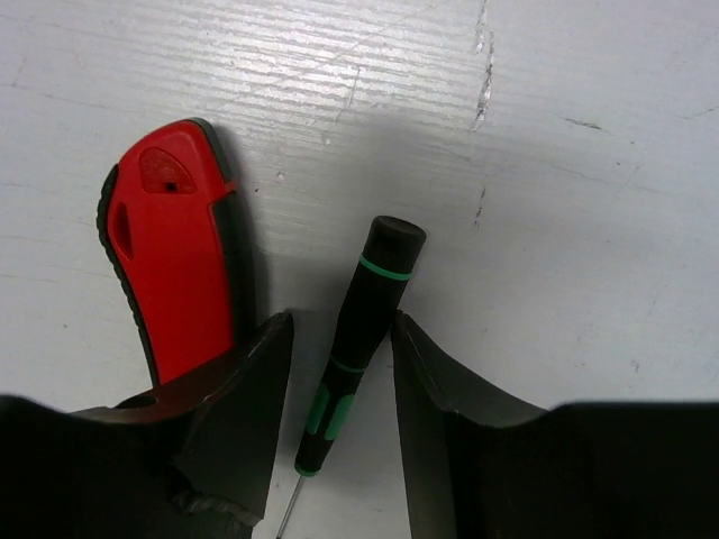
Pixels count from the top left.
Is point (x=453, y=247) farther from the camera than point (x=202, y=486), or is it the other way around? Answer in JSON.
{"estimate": "point (x=453, y=247)"}

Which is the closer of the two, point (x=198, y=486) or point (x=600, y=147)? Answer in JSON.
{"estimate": "point (x=198, y=486)"}

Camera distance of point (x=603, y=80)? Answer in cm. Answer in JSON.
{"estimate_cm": 12.6}

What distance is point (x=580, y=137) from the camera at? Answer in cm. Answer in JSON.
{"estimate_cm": 13.1}

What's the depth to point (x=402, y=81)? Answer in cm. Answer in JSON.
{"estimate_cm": 12.7}

